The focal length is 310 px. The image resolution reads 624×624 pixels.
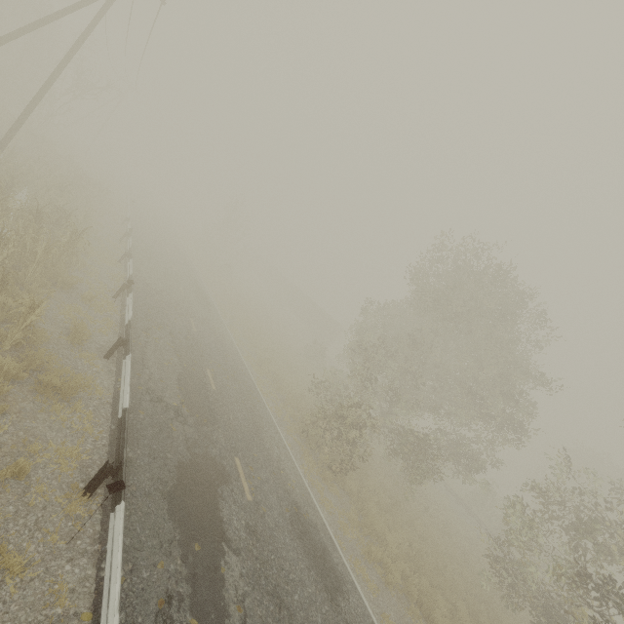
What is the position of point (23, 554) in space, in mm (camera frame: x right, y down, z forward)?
(-4354, 3661, 4715)

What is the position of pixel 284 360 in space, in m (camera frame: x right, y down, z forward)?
(-2.28, 3.96, 25.58)

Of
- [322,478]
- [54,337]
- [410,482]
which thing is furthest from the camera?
[410,482]

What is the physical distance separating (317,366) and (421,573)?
21.2 m

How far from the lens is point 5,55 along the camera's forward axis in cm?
2892

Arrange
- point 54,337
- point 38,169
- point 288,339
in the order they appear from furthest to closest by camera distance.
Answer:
1. point 288,339
2. point 38,169
3. point 54,337

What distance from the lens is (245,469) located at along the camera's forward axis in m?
9.85

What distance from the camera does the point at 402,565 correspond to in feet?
39.0

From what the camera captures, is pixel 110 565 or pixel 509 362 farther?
pixel 509 362

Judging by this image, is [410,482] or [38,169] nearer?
[410,482]

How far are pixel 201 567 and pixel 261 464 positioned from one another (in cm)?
458

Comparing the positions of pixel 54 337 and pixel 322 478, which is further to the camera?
pixel 322 478

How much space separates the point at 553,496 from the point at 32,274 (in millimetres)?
21839

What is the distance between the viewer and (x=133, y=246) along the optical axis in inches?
886

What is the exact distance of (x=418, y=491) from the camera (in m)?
21.6

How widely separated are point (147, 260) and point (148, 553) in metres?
19.9

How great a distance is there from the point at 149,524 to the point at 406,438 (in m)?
14.5

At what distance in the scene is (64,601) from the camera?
459 cm

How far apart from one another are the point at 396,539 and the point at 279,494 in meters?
7.09

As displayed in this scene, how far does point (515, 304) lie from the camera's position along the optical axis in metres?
17.3

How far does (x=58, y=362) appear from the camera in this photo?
8.26m

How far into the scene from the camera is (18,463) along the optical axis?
5504 millimetres

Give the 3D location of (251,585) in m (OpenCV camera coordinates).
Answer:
(-1.30, 5.83, 6.65)
